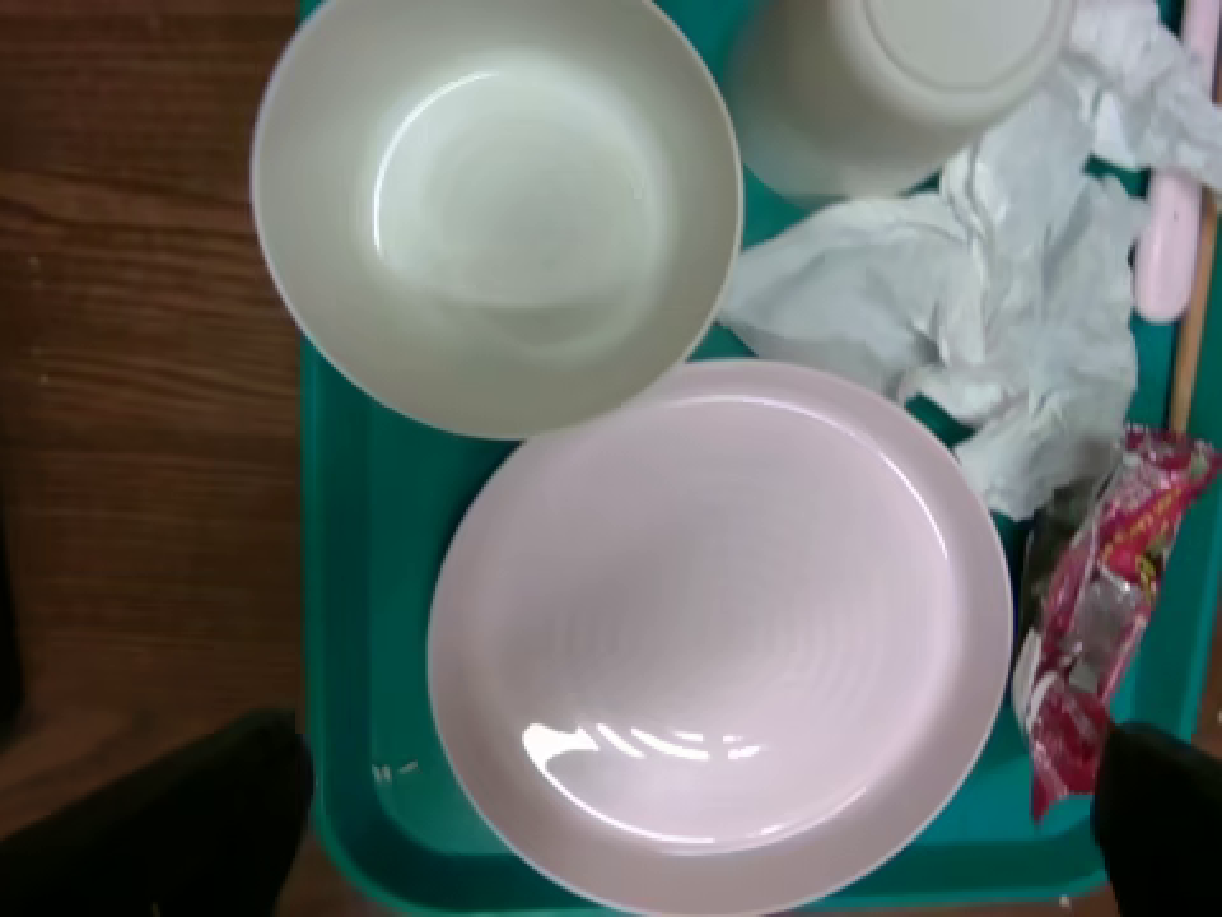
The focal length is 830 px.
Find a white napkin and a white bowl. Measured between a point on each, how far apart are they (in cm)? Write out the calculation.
White napkin: at (948, 294), depth ~ 25.4 cm
White bowl: at (495, 169), depth ~ 24.2 cm
Offset across the image ~ 14.0 cm
Depth offset = 25.4 - 24.2 = 1.2 cm
Total distance = sqrt(offset across the image**2 + depth offset**2) = sqrt(14.0**2 + 1.2**2) = 14.1 cm
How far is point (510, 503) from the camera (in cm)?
25.2
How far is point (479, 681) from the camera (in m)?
0.263
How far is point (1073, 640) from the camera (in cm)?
26.0
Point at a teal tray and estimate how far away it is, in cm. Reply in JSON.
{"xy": [393, 475], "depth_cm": 25.8}
